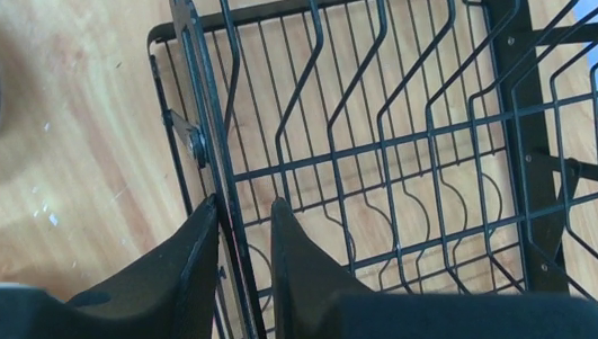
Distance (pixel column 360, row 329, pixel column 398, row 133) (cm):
40
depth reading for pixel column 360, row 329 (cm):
3
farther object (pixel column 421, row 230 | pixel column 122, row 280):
pixel column 421, row 230
